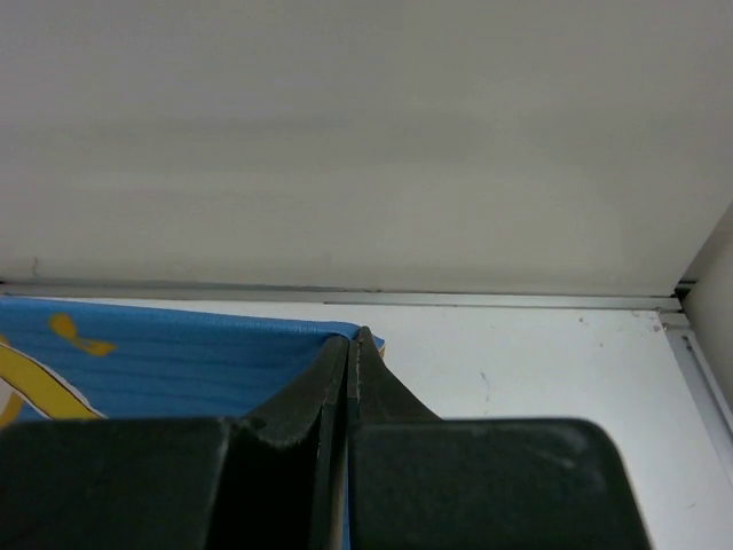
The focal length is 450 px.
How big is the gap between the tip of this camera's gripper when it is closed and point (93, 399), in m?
0.111

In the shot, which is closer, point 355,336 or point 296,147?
point 355,336

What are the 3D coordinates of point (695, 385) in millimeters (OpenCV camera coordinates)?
(428, 140, 586)

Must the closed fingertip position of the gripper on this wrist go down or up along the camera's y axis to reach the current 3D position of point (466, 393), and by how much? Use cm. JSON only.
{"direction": "down", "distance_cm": 13.1}

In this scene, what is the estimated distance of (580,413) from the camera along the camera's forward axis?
56.8 centimetres

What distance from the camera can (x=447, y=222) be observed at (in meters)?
0.616

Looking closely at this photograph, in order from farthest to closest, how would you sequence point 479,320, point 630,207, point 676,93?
1. point 479,320
2. point 630,207
3. point 676,93

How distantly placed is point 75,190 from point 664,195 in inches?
30.46

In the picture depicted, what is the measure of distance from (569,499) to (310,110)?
1.716 ft

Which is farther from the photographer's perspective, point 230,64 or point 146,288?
point 146,288

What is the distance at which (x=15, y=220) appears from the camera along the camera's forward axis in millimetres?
655

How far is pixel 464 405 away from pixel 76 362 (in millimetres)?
489

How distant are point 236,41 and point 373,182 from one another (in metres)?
0.219

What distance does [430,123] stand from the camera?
1.675 ft

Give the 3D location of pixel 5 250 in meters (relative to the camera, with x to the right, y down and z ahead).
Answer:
(-0.573, -0.044, 0.705)

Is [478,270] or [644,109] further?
[478,270]

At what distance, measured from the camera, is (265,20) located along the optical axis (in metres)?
0.438

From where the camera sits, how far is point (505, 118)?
0.501 meters

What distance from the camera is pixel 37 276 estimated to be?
748 millimetres

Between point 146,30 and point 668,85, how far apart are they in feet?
1.766

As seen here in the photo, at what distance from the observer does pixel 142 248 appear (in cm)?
68.2

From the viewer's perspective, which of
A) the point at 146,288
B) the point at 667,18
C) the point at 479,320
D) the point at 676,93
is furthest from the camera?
the point at 146,288

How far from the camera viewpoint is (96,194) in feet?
2.005

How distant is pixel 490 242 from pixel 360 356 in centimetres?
55.6

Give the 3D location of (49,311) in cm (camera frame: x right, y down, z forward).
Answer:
(-11.9, 1.2, 16.7)

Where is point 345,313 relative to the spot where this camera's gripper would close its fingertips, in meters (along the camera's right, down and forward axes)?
(-0.030, 0.034, 0.539)

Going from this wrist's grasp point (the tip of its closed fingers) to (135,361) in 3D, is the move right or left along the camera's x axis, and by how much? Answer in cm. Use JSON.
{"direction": "left", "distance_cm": 8.3}
